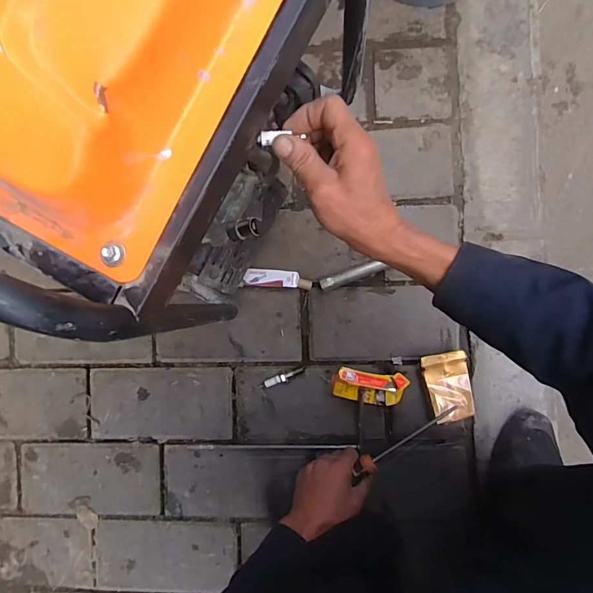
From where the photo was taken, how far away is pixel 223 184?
0.298m

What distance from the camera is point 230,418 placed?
661 millimetres

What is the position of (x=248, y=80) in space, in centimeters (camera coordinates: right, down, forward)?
(-3.1, -14.2, 27.0)

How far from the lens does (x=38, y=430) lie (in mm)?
698

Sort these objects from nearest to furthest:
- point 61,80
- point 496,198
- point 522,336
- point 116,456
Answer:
point 61,80 < point 522,336 < point 496,198 < point 116,456

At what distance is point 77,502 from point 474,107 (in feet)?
3.028

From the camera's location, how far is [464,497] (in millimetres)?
621

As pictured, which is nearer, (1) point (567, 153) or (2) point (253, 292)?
(2) point (253, 292)

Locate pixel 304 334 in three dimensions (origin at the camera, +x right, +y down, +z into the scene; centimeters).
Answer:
(1.4, 6.2, 64.7)

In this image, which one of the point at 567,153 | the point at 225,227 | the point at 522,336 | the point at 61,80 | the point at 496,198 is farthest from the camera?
the point at 567,153

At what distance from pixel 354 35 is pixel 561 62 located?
0.614 meters

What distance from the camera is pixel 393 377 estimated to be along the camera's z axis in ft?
1.950

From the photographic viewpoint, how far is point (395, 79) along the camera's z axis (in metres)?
0.641

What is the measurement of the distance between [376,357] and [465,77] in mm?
465

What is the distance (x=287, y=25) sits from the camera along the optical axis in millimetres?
271

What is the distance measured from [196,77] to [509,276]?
27.2 centimetres

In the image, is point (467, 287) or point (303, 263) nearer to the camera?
point (467, 287)

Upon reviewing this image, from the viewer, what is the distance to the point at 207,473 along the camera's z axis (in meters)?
0.664

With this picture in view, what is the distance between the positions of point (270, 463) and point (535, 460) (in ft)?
1.299

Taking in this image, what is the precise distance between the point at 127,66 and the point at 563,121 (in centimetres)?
87.0

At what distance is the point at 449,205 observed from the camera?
62.9cm

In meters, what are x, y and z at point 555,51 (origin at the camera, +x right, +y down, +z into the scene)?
(0.536, -0.506, 0.820)

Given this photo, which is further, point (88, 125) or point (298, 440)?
point (298, 440)
